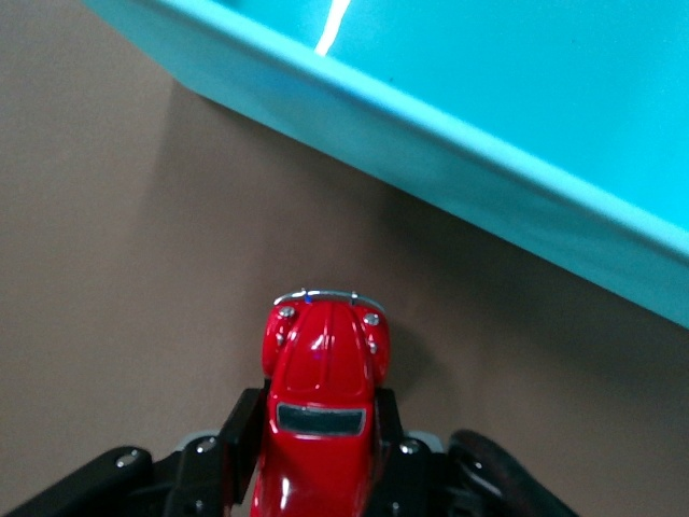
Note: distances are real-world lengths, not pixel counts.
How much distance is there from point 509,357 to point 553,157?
0.283 feet

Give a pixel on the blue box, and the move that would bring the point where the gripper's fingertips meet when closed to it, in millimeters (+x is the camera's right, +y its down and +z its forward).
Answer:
(517,162), offset (42, -78, -87)

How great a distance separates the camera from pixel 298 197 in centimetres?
17.0

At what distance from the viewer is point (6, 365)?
0.17 m

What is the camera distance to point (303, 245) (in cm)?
17.0

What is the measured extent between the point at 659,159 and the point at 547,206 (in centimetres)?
12.8

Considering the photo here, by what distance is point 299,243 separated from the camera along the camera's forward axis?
0.17 m

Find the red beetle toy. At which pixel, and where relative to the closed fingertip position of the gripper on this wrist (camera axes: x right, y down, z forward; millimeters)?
(321,399), offset (2, -14, -27)

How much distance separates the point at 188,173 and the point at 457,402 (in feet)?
0.48

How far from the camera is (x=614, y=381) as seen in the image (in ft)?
0.58

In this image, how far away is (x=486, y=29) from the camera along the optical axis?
0.17 meters

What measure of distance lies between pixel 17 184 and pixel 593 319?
0.24 meters

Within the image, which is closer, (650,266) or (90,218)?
(650,266)

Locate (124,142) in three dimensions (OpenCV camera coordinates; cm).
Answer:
(-8.9, -4.7, 16.5)

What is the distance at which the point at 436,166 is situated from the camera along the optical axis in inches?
4.02

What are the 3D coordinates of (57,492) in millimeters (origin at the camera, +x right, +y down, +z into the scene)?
(-67, 54, 96)

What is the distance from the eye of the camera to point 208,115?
0.17 meters

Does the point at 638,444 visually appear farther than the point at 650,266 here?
Yes
